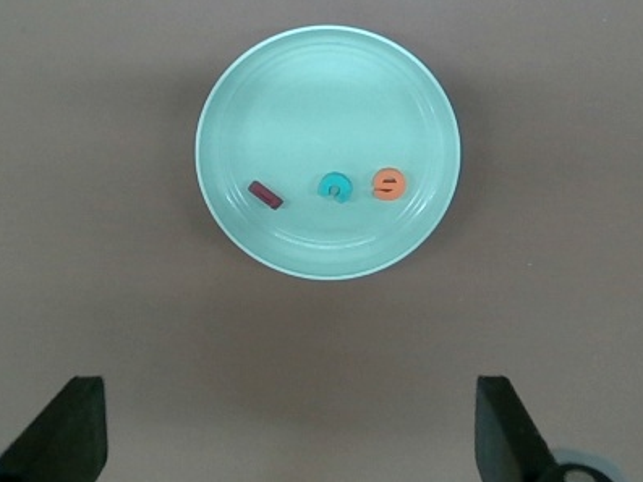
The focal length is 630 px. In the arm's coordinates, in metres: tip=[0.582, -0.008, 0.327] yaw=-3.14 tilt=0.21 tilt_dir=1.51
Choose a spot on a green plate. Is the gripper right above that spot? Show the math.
Green plate: pixel (321, 101)
Going straight down, the gripper lands at: (324, 106)
Gap right in the picture ≈ -0.002 m
Gap up in the picture ≈ 0.004 m
Picture right, in the arm's axes = (cos(yaw), sin(yaw)) = (cos(-3.14), sin(-3.14)) = (-1.000, -0.002)
Picture up, in the arm's axes = (-sin(yaw), cos(yaw)) = (0.002, -1.000)
Move = gap right × picture right + gap up × picture up = -0.002 × (-1.000, -0.002) + 0.004 × (0.002, -1.000) = (0.002, -0.004) m
Target = tip + move = (0.582, -0.008) + (0.002, -0.004) = (0.584, -0.012) m
Length of the move = √(0.002² + (-0.004)²) = 0.004 m
Lined up (within 0.02 m)? 0.004 < 0.02, so yes
